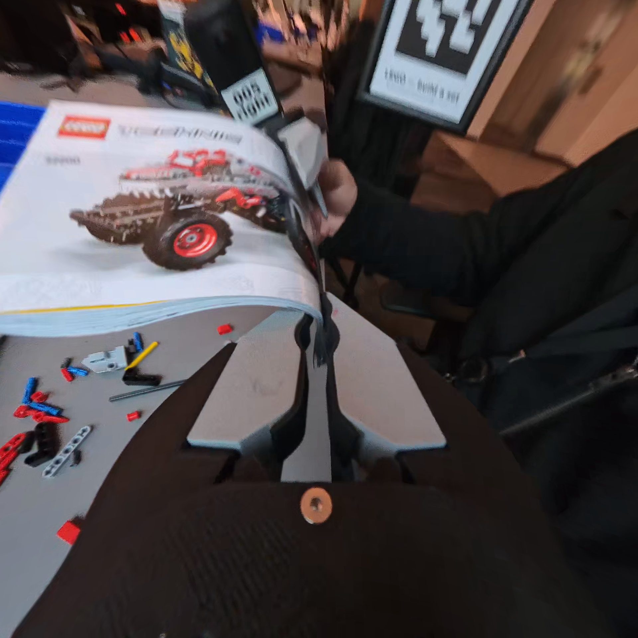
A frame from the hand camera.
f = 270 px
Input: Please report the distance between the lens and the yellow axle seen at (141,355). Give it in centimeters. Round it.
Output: 28
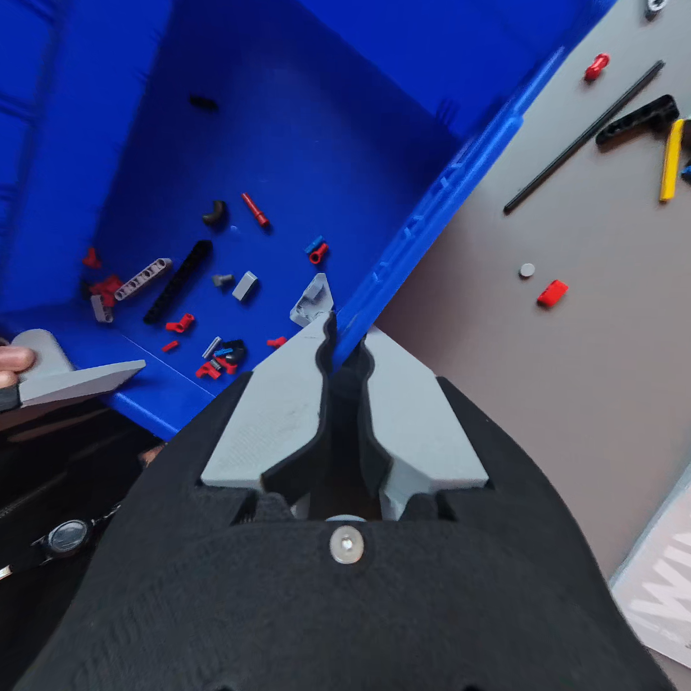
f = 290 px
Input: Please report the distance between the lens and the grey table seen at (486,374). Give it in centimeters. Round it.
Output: 20
